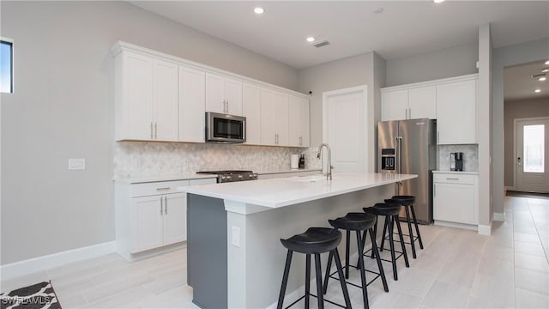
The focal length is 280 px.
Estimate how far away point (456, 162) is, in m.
4.781
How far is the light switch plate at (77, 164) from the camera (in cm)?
309.0
